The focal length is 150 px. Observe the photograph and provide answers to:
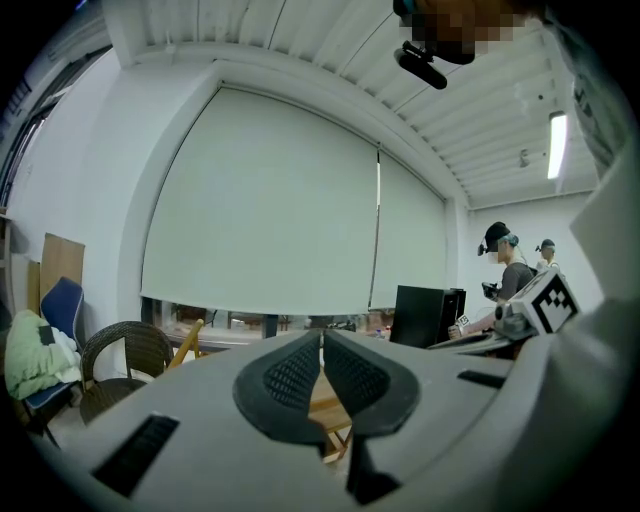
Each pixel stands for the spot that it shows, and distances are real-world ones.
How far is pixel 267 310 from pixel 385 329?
1.147m

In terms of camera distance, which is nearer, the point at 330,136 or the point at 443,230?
the point at 330,136

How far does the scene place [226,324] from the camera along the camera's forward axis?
1.109m

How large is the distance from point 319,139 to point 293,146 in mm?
289

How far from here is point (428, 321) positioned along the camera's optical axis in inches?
32.62

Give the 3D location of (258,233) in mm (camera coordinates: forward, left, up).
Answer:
(940, 394, 145)

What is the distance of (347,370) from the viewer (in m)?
0.073

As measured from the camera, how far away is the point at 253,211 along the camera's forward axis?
92.9 centimetres

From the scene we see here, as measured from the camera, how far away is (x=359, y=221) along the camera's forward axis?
4.276 feet

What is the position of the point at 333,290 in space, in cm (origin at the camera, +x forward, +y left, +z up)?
(115.7, -11.1, -27.1)

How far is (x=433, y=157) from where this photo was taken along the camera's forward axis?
5.496 ft

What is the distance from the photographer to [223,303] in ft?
2.700

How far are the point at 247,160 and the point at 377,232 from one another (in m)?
1.264

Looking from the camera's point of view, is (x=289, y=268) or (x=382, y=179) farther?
(x=382, y=179)

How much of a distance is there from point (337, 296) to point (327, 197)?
0.799m

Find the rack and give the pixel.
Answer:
(325, 414)

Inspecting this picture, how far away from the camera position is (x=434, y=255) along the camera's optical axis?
198.7 centimetres

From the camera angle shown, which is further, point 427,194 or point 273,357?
point 427,194
